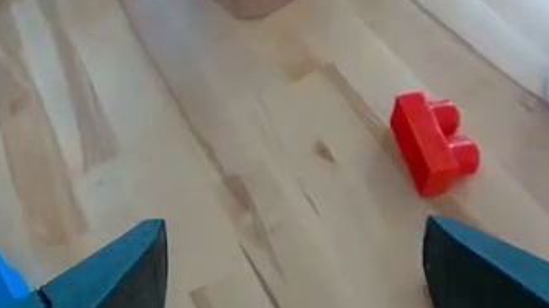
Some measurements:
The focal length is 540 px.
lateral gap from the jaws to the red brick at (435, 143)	Right by 10.2 centimeters
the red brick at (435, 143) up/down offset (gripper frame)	Down by 5.4 centimeters
